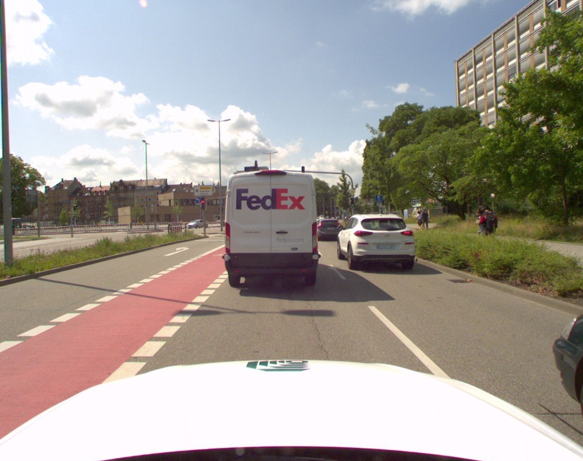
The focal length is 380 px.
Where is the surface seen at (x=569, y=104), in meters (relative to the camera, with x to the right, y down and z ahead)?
(4.46, -2.01, 6.24)

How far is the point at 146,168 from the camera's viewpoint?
170 ft

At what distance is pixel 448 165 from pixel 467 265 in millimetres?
22505

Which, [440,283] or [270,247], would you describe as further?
[440,283]

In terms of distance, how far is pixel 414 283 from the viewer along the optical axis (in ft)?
29.0

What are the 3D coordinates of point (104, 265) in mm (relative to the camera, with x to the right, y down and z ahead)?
(-6321, 1141, 12452)

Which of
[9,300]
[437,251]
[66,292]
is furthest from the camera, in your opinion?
[437,251]

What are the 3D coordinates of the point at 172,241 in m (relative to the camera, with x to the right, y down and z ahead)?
(-7.14, 0.66, 22.27)

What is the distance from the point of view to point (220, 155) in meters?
41.6

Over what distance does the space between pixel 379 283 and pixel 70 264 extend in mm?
9532

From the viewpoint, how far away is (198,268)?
11.5 metres

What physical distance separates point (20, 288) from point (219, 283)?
4.47 m

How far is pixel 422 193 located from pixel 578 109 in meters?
31.6

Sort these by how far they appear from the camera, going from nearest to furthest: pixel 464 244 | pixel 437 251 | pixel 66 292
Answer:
1. pixel 66 292
2. pixel 464 244
3. pixel 437 251

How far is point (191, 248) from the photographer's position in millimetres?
19107

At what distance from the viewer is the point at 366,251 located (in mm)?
10685

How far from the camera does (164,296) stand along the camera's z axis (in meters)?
7.43

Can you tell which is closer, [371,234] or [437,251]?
[371,234]

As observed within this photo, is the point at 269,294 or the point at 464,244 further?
the point at 464,244

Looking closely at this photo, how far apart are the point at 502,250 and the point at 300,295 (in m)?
5.21

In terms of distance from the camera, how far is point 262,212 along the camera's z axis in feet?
25.4

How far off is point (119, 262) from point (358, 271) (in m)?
8.42

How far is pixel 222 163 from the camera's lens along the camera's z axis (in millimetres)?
33578
